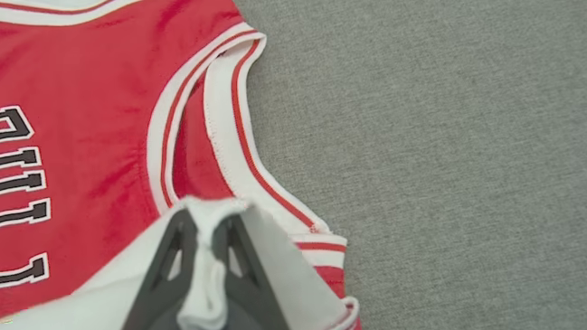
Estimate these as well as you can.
Give me the depth of pixel (62, 122). Use cm. Round it. Number only.
24

In this image, is pixel (135, 110) over 20 cm away from the camera? Answer yes or no.
Yes

Depth to pixel (227, 103), please. Use cm. Round it. Number only.
23

distance from camera to pixel (525, 315), in cm? Round it. Number only.
21

